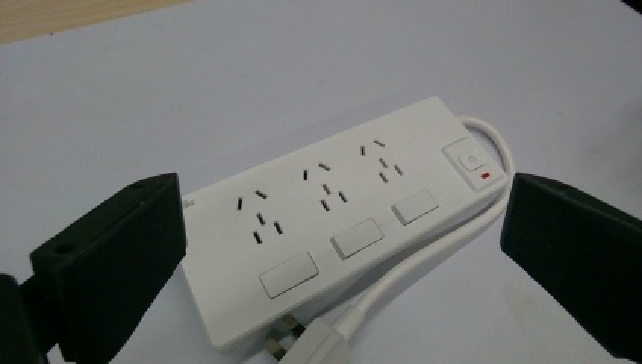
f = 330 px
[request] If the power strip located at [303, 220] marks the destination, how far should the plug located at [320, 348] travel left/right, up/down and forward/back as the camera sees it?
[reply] 1.0 centimeters to the left / 5.5 centimeters up / 4.0 centimeters forward
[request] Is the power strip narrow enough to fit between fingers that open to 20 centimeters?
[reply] Yes
